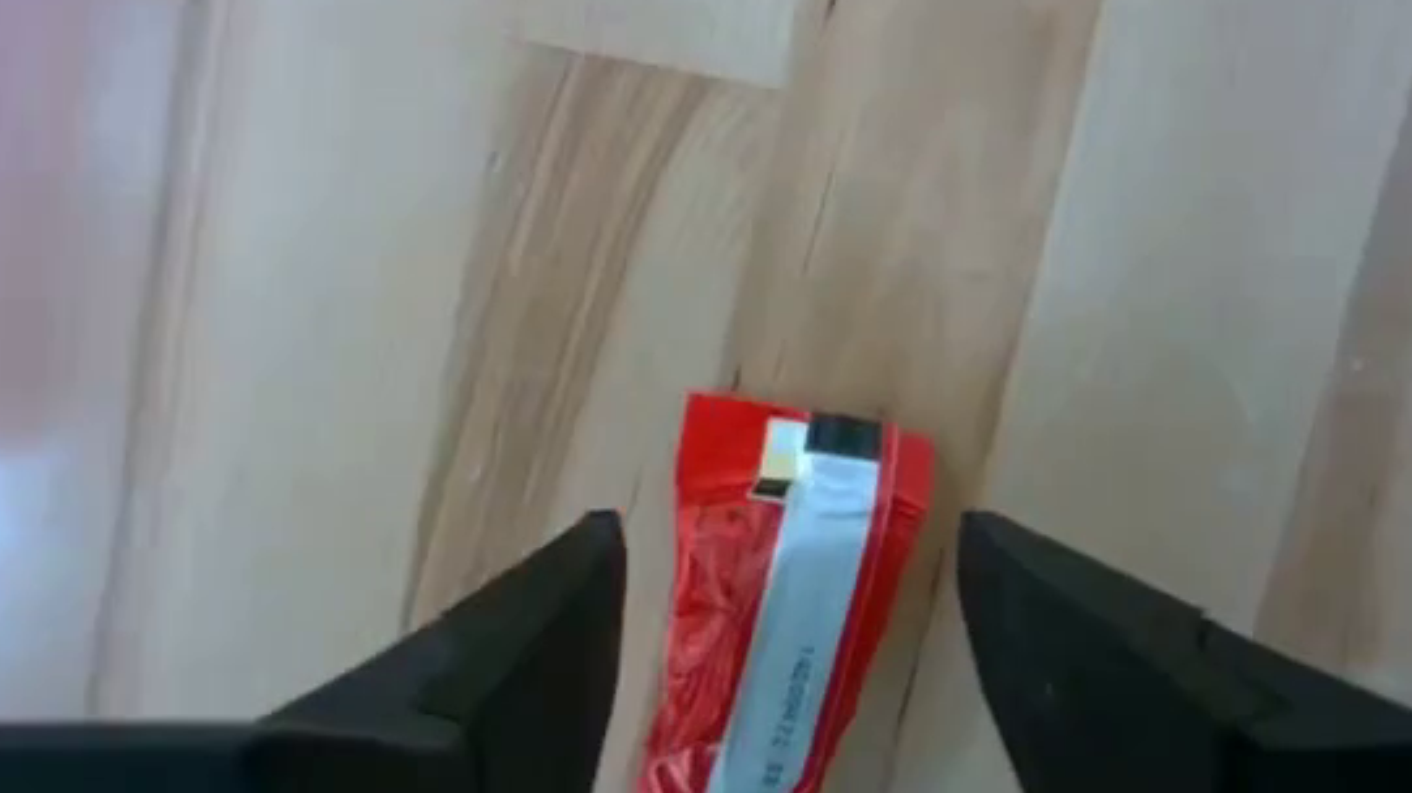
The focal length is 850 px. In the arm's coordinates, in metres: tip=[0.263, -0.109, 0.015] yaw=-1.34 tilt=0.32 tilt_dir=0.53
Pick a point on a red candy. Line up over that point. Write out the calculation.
Red candy: pixel (773, 627)
Where the gripper would land: (795, 542)
Gap right in the picture: about -0.003 m
Gap up in the picture: about -0.012 m
Picture right, in the arm's axes = (cos(yaw), sin(yaw)) = (cos(-1.34), sin(-1.34)) = (0.229, -0.973)
Picture up, in the arm's axes = (-sin(yaw), cos(yaw)) = (0.973, 0.229)
Move = gap right * picture right + gap up * picture up = -0.003 * (0.229, -0.973) + (-0.012) * (0.973, 0.229) = (-0.012, 0.000) m
Goal = tip + move = (0.263, -0.109) + (-0.012, 0.000) = (0.251, -0.109) m
Distance to move = sqrt((-0.012)^2 + 0.000^2) = 0.012 m
Lined up before moving (within 0.02 m)? 0.012 < 0.02, so yes
